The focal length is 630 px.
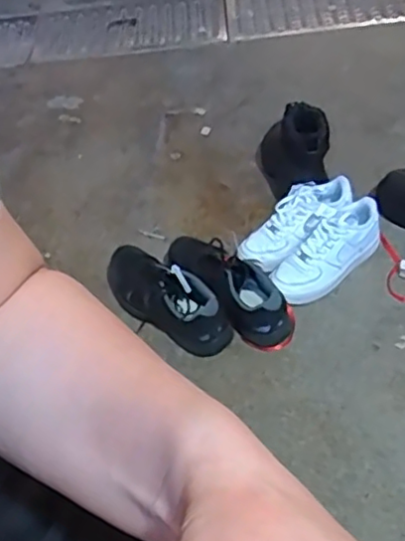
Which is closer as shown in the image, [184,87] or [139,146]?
[139,146]

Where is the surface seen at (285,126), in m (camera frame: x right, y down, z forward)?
(0.170, -0.291, 1.323)

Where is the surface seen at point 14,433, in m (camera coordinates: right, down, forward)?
(-0.085, 0.074, 0.284)

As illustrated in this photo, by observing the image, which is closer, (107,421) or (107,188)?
(107,421)

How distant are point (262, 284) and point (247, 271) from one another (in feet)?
0.120

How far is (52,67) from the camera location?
1.914 metres

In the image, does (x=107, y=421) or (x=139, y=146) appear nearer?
(x=107, y=421)

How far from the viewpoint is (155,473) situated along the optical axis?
8.48 inches

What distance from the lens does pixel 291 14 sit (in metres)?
2.002

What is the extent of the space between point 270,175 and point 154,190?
26.5 cm

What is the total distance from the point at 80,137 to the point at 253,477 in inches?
59.85

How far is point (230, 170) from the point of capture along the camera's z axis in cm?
148.2

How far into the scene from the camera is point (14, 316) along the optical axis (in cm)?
30.4

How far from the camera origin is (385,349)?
111.8cm

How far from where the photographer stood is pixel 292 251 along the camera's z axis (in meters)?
1.202

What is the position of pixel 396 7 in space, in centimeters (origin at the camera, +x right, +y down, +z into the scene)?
(58.4, -78.5, 196.7)

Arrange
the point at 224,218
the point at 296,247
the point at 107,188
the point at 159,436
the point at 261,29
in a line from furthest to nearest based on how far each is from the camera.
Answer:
the point at 261,29 → the point at 107,188 → the point at 224,218 → the point at 296,247 → the point at 159,436

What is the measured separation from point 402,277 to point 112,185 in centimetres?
70.0

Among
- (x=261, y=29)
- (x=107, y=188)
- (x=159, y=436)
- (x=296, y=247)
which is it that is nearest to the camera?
(x=159, y=436)

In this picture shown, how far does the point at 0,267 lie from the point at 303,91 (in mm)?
1529

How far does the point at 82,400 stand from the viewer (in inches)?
10.03

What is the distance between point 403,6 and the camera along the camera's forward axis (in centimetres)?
196.1

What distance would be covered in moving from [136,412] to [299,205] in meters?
1.047
